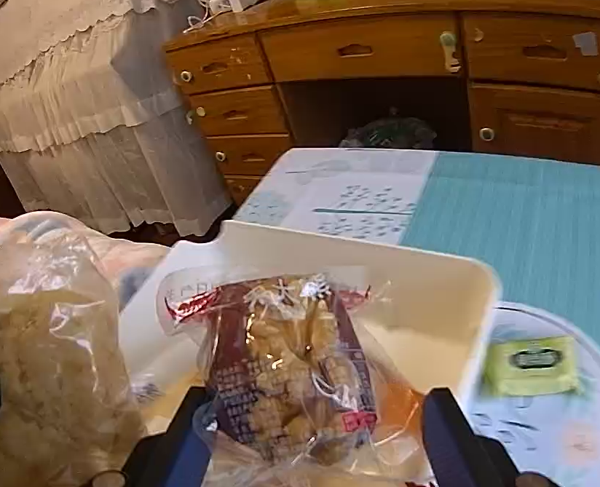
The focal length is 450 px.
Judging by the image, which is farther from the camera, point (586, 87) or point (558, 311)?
point (586, 87)

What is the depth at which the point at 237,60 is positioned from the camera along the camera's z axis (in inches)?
42.94

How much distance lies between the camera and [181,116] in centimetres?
137.0

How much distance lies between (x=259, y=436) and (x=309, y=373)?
0.067 ft

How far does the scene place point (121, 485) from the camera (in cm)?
7.1

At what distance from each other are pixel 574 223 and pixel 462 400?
0.834 ft

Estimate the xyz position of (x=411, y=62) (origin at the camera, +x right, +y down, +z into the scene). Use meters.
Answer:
(0.233, -0.393, 0.882)

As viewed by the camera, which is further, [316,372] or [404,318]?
[404,318]

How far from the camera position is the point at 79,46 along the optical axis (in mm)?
1272

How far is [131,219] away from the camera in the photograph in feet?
5.634

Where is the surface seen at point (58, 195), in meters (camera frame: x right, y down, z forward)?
(-1.125, -0.242, 1.861)

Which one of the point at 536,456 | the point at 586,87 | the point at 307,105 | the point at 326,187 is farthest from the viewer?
the point at 307,105

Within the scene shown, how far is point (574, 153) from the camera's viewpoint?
81.5 cm

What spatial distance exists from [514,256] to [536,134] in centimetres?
64.0

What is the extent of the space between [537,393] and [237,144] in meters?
1.193

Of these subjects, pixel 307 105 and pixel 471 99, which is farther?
pixel 307 105

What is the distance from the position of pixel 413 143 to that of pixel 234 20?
0.636 meters

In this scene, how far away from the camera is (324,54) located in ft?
3.180

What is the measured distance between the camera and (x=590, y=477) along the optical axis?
0.201 m

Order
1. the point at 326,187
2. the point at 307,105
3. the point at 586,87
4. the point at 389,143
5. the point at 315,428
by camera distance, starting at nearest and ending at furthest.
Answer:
the point at 315,428 → the point at 326,187 → the point at 586,87 → the point at 307,105 → the point at 389,143

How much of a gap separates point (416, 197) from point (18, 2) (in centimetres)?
197.1

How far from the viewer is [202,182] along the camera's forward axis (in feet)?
4.951

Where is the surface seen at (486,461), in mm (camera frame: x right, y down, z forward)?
(37, 43, 76)
